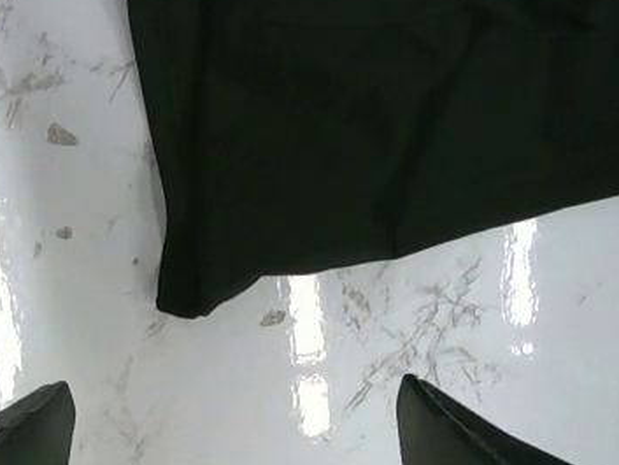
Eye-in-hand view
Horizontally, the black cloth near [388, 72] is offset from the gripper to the right.
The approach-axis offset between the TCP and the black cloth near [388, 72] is 14.6 cm.
